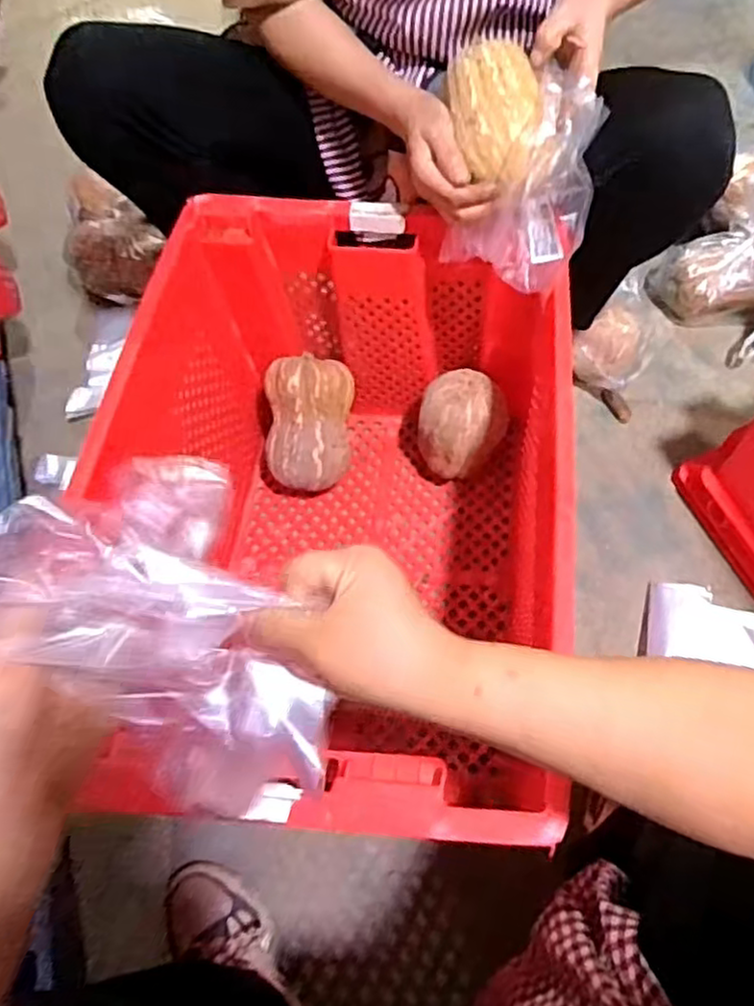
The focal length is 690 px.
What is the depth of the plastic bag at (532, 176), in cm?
69.6
